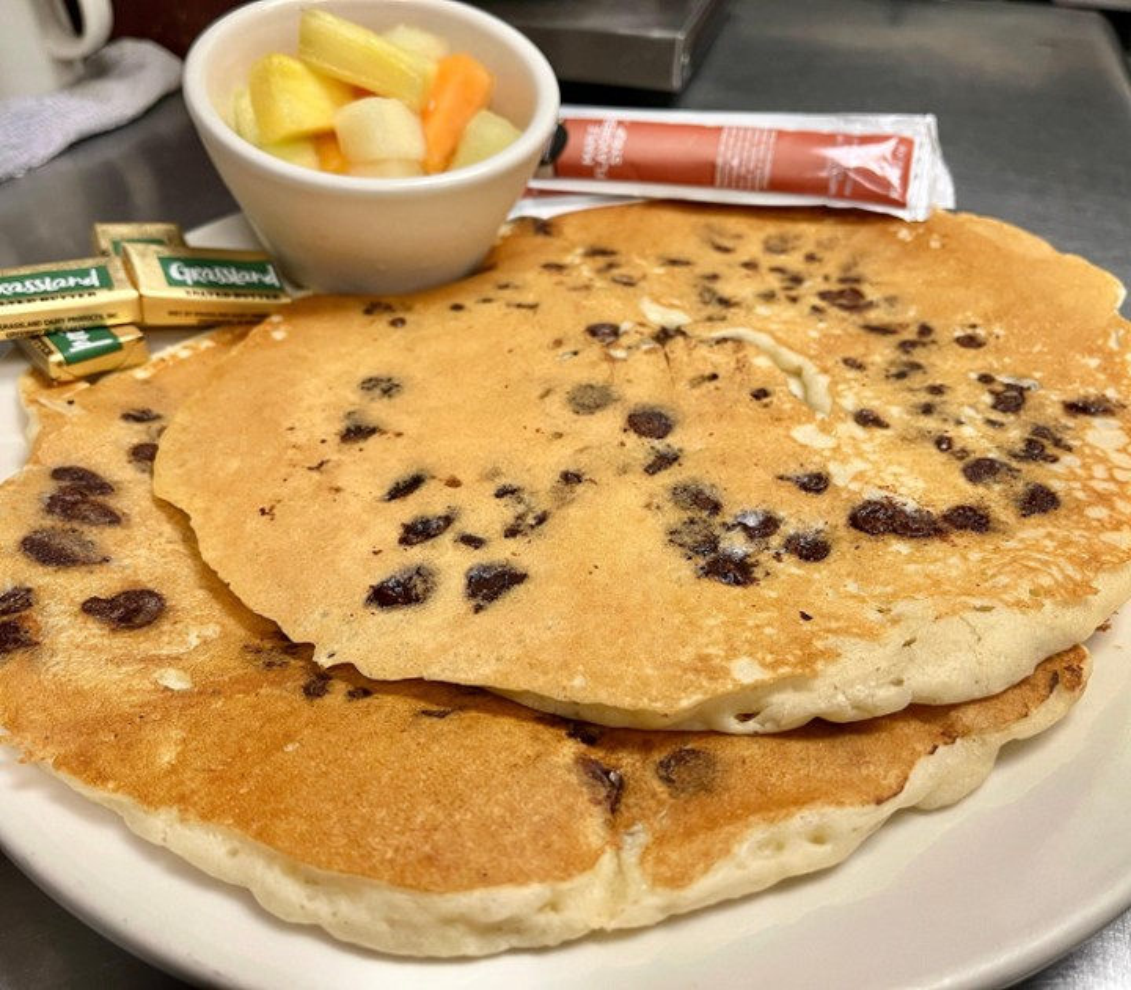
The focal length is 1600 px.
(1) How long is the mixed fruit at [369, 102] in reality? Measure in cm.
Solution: I make the mixed fruit at [369, 102] about 7.0 centimeters.
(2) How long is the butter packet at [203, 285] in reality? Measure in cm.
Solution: I make the butter packet at [203, 285] about 4.0 centimeters.
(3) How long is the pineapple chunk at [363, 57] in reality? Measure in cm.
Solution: I make the pineapple chunk at [363, 57] about 3.5 centimeters.
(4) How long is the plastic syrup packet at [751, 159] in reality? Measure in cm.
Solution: I make the plastic syrup packet at [751, 159] about 11.0 centimeters.
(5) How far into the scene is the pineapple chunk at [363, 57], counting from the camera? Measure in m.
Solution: Approximately 0.396 meters.
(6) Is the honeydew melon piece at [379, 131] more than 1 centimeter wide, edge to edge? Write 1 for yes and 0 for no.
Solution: 1
